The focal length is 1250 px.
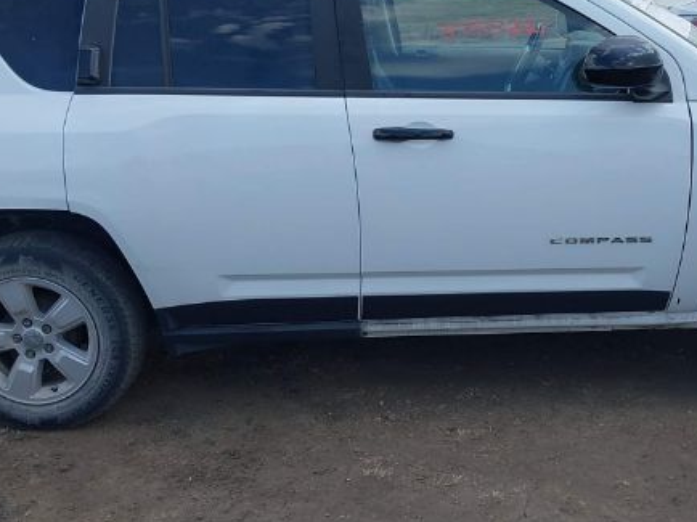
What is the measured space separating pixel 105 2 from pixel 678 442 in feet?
8.70

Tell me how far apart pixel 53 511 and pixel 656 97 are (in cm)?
254

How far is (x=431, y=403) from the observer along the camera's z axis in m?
4.97

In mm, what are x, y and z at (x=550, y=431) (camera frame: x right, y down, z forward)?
(750, 632, 4663)

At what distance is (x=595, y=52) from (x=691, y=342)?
1.67m

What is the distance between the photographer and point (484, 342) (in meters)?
5.59

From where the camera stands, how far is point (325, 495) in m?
4.29

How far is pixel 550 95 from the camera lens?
452 centimetres

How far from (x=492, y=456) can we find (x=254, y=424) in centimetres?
97

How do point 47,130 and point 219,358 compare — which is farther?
point 219,358

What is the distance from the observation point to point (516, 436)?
464cm

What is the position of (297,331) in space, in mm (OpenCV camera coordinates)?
(-189, 264, 4751)

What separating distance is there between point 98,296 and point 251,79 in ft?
3.20

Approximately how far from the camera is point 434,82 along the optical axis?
4.58 m

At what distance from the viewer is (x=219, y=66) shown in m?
4.61

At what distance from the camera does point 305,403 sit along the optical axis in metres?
5.05

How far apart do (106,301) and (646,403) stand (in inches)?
82.6

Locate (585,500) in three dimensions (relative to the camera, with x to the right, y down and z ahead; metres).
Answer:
(0.78, 0.79, 4.15)

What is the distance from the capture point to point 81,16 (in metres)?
4.64

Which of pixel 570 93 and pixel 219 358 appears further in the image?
pixel 219 358

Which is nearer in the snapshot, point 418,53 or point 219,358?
point 418,53
